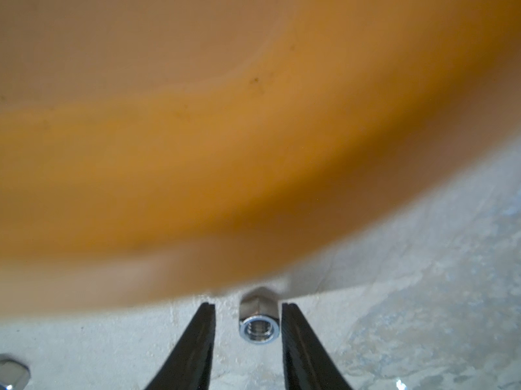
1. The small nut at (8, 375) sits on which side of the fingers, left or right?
left
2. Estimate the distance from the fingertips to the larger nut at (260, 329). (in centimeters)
1.3 cm
